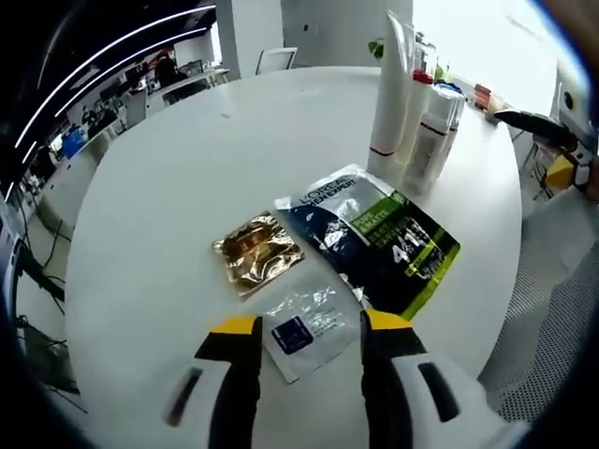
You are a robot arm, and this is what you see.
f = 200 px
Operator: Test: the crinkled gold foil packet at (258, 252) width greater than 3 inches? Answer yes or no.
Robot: no
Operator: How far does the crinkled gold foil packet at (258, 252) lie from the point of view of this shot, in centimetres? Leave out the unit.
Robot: 16.4
